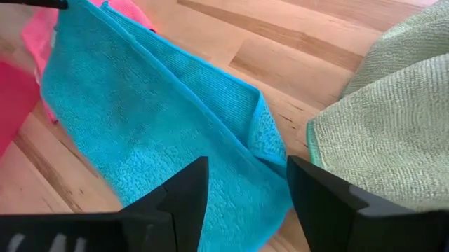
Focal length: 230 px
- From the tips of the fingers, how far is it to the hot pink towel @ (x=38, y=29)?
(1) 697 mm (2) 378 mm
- (2)
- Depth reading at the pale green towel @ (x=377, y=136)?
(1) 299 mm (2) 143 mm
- (2)
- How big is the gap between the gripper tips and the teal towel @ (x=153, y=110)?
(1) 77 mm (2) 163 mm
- (2)
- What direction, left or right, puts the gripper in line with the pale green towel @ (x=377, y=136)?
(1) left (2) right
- (2)
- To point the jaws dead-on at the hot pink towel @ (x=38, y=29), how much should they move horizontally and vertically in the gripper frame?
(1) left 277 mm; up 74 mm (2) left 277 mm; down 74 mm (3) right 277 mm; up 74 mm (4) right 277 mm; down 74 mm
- (1)
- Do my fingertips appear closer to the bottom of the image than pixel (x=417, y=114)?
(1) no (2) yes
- (2)
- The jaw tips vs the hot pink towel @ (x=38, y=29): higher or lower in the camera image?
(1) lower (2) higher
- (1)
